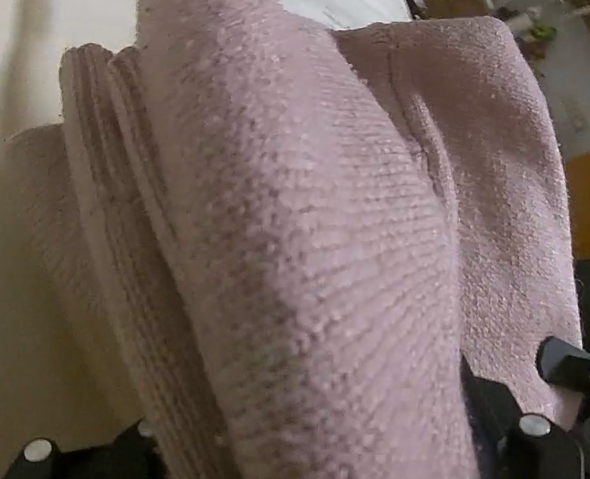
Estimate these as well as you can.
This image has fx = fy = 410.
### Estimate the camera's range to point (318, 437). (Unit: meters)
0.062

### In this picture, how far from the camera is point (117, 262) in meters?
0.086

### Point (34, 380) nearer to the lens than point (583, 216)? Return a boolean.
true

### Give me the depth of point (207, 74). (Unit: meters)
0.078

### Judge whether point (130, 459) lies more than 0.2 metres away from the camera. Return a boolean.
false

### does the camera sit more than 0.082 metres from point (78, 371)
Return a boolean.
true

